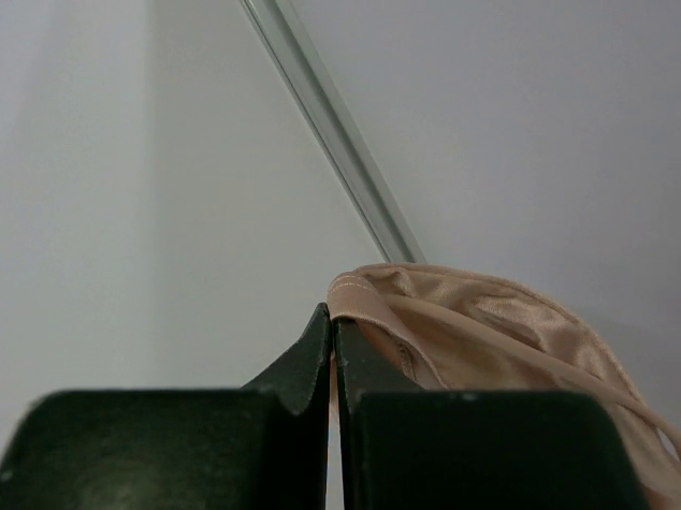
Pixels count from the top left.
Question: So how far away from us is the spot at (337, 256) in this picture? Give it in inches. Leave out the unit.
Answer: 17.6

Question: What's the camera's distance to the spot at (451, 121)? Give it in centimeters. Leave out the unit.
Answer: 37.5

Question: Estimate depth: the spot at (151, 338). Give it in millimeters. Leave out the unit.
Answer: 391

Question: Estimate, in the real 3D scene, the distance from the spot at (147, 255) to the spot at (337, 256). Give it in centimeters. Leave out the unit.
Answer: 18.5

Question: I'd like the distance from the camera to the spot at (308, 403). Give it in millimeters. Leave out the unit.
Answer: 71

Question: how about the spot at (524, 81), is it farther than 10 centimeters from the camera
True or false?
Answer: true

